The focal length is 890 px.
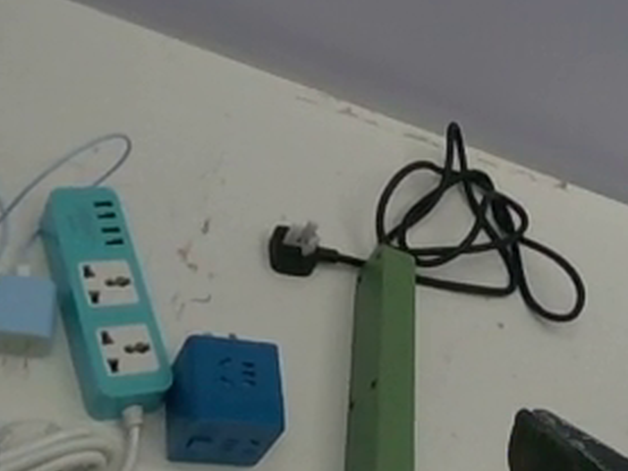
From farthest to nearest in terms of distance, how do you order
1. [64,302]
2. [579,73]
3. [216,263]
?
[579,73], [216,263], [64,302]

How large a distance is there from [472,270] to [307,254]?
6.55 inches

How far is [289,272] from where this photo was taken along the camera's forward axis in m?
0.667

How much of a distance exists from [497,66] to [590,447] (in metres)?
0.744

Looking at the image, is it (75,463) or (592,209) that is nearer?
(75,463)

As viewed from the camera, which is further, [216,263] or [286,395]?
[216,263]

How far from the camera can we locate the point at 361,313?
0.655 meters

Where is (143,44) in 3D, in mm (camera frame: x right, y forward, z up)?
(-146, 763, 163)

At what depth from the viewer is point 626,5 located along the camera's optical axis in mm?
778

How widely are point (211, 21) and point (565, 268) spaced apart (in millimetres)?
382

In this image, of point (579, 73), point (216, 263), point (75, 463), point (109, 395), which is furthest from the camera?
point (579, 73)

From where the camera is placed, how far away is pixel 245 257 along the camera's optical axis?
66.2 centimetres

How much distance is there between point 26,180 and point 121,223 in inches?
3.40

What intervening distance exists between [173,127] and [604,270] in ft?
1.362

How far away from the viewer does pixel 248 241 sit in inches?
26.50

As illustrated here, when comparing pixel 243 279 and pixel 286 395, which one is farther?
pixel 243 279

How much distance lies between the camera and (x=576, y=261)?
81.6cm

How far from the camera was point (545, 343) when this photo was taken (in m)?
0.733

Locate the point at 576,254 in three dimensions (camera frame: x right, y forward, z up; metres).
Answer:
(0.243, 0.821, -0.019)

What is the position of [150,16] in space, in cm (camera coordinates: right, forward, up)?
(-14.6, 80.1, 19.5)

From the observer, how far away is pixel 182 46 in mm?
781

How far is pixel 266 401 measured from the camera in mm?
523

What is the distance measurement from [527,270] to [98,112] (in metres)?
0.387
